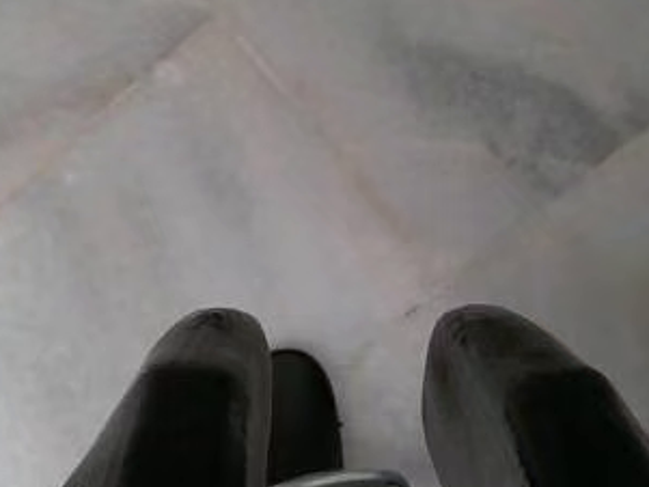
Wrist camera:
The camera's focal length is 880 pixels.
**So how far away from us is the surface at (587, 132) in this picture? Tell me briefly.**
I'd say 68.0 centimeters.

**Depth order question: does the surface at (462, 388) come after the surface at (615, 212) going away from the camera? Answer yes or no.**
No

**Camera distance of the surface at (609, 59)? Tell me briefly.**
I'd say 68.7 centimeters.

